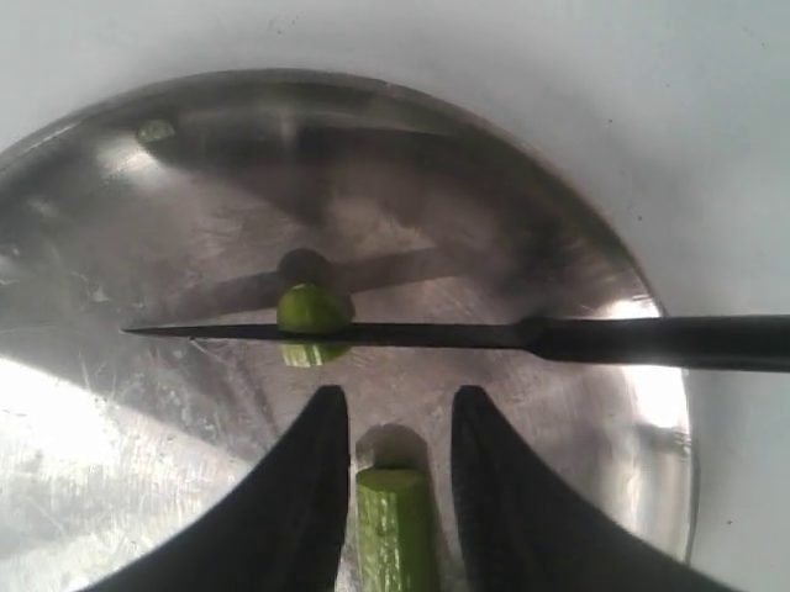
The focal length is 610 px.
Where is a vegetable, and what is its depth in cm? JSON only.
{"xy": [393, 496], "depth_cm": 18.1}
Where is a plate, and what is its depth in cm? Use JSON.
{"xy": [188, 197], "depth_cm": 18.6}
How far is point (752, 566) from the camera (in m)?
0.22
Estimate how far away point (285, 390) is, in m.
0.19
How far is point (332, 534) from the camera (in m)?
0.10
